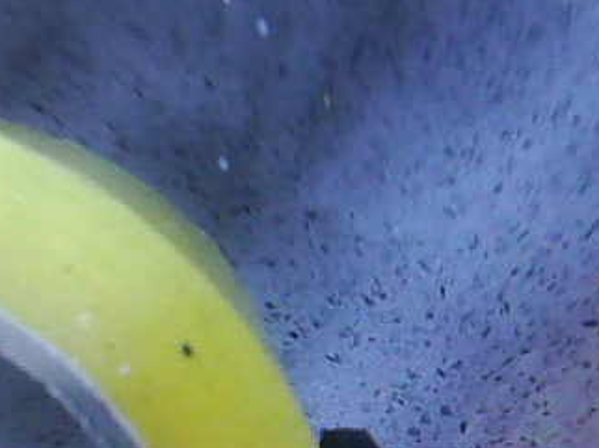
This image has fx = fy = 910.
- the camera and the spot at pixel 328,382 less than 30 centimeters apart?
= Yes.
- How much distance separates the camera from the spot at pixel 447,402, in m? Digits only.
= 0.221
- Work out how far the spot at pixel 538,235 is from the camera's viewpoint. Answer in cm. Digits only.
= 22.7
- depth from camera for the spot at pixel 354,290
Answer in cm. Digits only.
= 22.2
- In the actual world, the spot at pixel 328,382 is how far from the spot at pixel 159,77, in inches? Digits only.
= 3.3
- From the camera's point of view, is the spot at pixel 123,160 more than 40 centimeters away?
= No.
